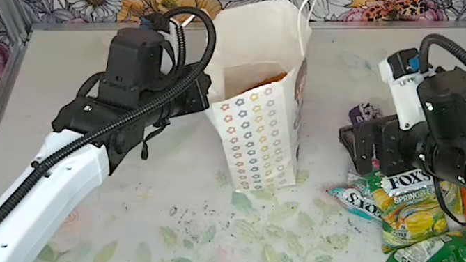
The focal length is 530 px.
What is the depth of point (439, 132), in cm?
54.9
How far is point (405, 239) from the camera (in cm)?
87.8
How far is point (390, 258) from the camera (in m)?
0.890
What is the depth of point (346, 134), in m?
0.698
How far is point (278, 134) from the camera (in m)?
0.857
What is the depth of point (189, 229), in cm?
92.2
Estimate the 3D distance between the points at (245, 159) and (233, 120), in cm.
10.2
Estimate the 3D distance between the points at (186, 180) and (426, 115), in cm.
55.4
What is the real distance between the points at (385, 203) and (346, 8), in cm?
52.3
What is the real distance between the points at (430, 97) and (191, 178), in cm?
57.3
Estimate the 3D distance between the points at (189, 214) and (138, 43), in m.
0.440
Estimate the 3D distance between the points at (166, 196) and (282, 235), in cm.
22.1
